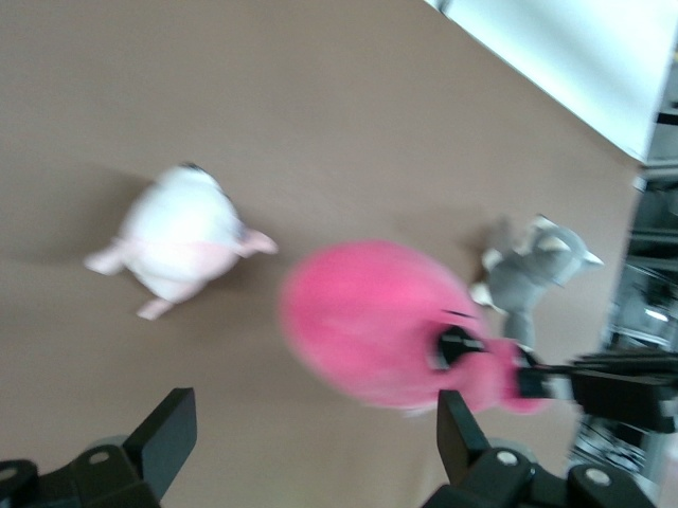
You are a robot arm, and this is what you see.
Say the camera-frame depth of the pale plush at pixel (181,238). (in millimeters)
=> 369 millimeters.
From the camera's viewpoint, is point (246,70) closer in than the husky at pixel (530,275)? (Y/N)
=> Y.
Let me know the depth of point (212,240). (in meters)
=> 0.383 meters.
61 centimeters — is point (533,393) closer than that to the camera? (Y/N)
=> Y.
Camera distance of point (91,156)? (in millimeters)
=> 461 millimeters.
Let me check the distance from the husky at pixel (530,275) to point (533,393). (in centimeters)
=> 39.2 centimeters.
